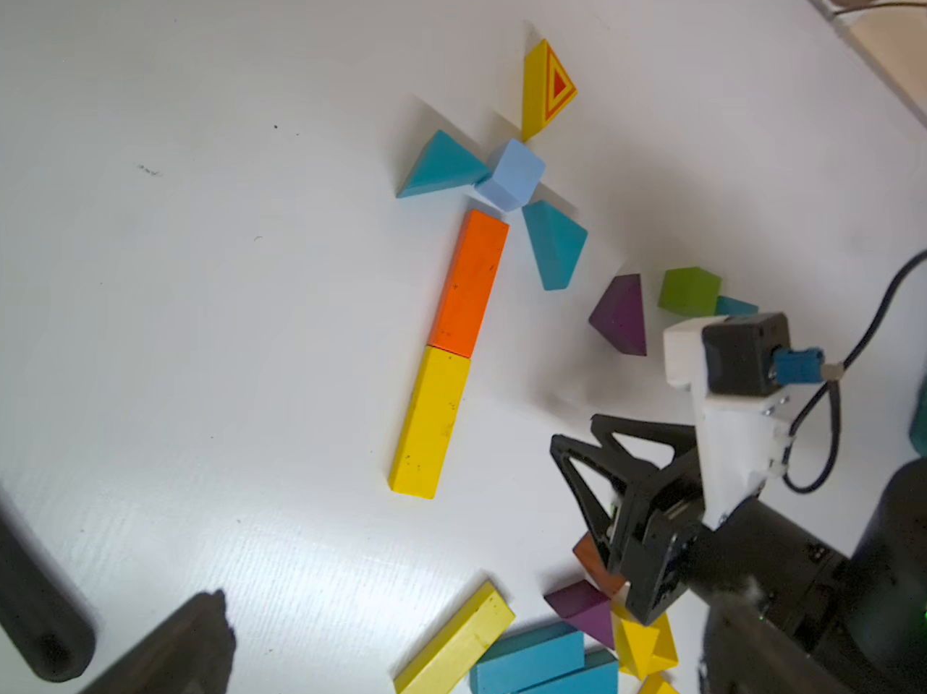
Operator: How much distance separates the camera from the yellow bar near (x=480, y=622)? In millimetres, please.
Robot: 335 mm
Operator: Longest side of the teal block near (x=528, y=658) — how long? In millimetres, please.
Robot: 90 mm
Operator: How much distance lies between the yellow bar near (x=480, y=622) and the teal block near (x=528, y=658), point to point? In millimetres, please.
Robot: 50 mm
